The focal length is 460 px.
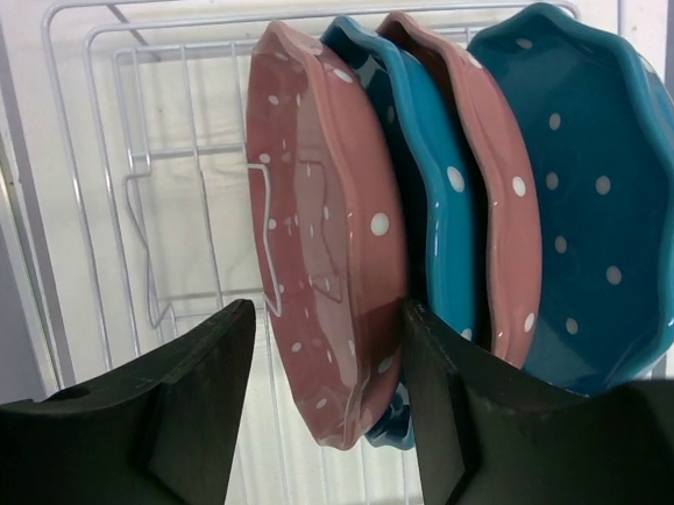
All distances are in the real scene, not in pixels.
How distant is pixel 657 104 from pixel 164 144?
27.0 cm

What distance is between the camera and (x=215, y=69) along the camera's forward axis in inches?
11.70

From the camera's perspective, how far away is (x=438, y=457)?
0.095 meters

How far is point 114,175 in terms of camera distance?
30.5 cm

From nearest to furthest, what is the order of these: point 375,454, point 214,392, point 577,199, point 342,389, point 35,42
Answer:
1. point 214,392
2. point 342,389
3. point 577,199
4. point 35,42
5. point 375,454

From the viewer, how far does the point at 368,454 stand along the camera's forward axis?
35.1cm

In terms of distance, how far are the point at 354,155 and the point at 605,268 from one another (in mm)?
116

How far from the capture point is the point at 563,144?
194 mm

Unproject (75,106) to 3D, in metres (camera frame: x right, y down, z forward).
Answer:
(-0.170, -0.095, 0.296)

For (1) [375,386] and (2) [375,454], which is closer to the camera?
(1) [375,386]

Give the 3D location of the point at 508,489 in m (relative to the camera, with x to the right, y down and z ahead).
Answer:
(0.023, 0.032, 0.060)

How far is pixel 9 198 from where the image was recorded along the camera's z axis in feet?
0.995

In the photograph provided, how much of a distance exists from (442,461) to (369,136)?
0.090 meters

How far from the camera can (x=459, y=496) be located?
7.8cm

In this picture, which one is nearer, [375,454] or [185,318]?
[185,318]

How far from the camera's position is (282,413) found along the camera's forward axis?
0.340 meters

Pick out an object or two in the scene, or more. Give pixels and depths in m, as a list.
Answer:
- blue plate (433, 185): 0.130 m

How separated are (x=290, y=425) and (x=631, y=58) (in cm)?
30.5
